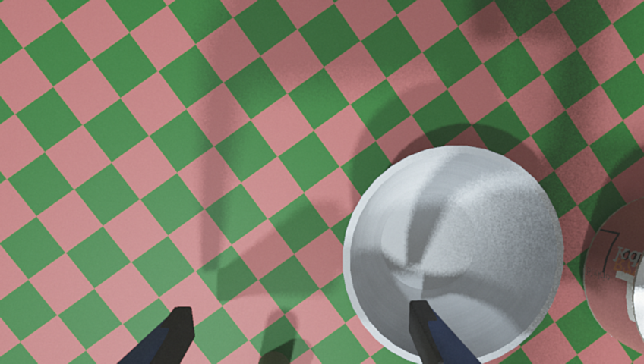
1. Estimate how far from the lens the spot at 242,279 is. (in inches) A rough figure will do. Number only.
7
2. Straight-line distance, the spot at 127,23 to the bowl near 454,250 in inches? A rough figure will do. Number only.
8
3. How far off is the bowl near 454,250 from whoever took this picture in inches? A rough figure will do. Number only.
7
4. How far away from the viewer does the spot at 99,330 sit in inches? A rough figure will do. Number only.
7
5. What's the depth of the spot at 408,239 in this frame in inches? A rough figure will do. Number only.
7
